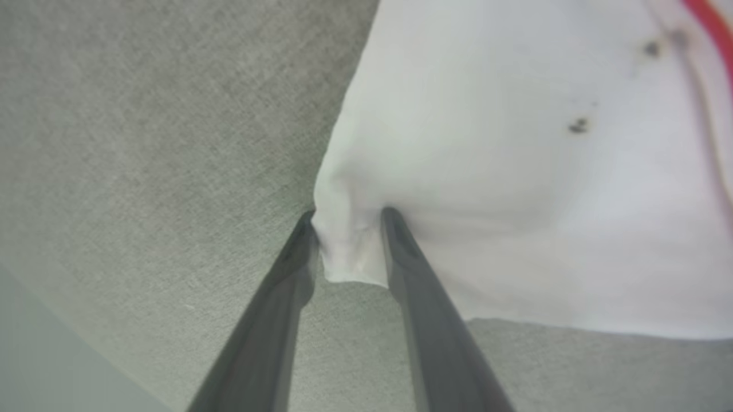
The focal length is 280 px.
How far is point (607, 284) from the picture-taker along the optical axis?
93mm

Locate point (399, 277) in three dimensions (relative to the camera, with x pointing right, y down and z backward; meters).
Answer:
(0.009, 0.022, -0.077)

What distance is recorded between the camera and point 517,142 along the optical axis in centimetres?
7.9

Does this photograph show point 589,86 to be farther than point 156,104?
No

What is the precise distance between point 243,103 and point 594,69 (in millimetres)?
98

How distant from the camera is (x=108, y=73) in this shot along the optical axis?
0.09 metres

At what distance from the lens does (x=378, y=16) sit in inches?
2.77

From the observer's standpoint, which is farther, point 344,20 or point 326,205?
point 326,205

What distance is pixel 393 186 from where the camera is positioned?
3.64 inches

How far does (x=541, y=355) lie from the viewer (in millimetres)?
111

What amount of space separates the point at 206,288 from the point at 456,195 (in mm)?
120

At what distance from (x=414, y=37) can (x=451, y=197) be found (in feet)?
0.15

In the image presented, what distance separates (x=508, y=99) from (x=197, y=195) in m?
0.11

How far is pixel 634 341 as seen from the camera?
10.1 centimetres

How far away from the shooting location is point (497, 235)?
9.5cm

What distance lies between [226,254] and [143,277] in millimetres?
61

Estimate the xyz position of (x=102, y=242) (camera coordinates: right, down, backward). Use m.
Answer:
(-0.131, 0.023, -0.135)

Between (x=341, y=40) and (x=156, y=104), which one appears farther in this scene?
(x=156, y=104)

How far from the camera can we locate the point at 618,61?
65 mm

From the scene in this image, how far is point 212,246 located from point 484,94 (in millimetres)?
116

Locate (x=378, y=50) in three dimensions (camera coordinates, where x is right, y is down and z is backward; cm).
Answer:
(0.4, -3.9, -7.4)
